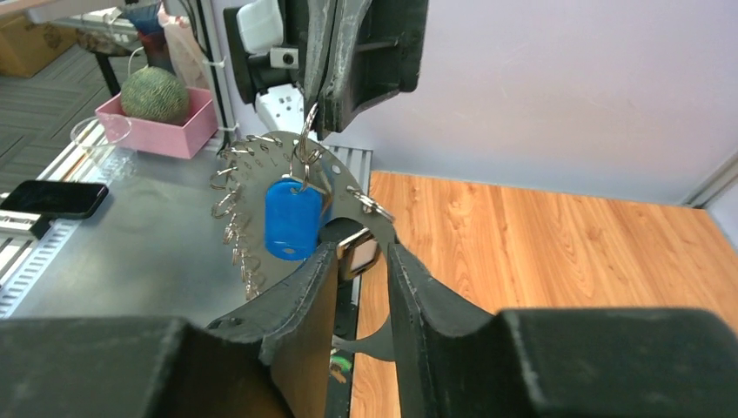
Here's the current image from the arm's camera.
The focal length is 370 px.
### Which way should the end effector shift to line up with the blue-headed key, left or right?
Left

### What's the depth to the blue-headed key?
137 millimetres

